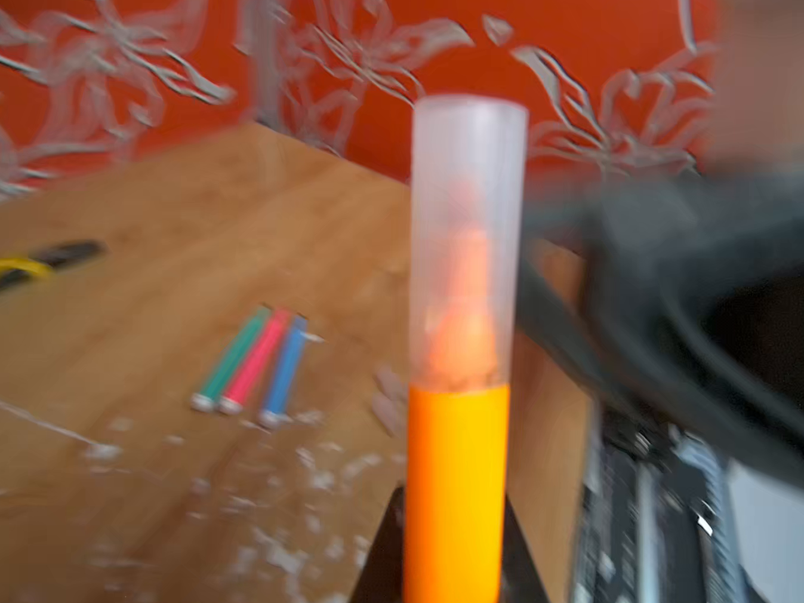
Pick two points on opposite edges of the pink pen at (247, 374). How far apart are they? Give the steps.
Physical size ≈ 11.8 cm
Opposite edges: (226, 413), (283, 310)
Size in pixels = √((283 - 226)² + (413 - 310)²) = 118 px
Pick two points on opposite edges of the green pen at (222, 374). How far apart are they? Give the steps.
Physical size ≈ 11.2 cm
Opposite edges: (197, 409), (269, 314)
Size in pixels = √((269 - 197)² + (409 - 314)²) = 119 px
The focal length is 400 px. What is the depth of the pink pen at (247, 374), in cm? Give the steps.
Distance = focal length × physical size / size in pixels = 400 × 11.8 / 118 = 40.0 cm
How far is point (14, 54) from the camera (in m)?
0.47
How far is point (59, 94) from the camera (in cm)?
52.3
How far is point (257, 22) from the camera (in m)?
0.75
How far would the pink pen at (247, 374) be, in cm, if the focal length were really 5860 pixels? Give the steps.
Distance = focal length × physical size / size in pixels = 5860 × 11.8 / 118 = 586.0 cm
